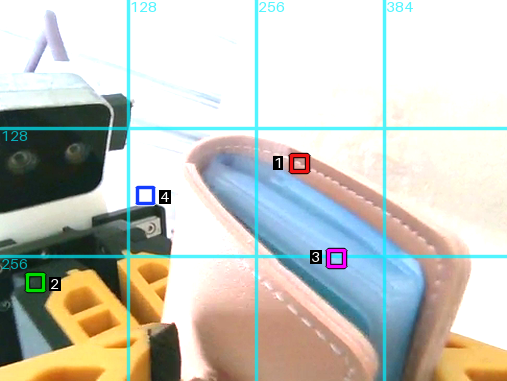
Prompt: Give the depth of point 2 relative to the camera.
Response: 5.7 inches.

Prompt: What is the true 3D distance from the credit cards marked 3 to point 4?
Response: 27.4 inches.

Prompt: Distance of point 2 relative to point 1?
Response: 4.3 inches.

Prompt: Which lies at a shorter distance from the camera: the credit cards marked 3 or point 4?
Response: The credit cards marked 3.

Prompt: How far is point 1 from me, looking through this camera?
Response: 3.4 inches.

